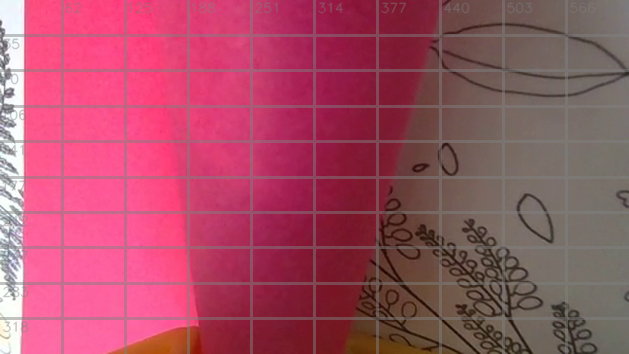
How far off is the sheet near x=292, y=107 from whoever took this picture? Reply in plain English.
Approximately 5.5 cm.

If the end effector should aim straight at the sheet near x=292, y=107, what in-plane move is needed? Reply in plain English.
Adjust 0.3 cm to the right and 5.4 cm up.

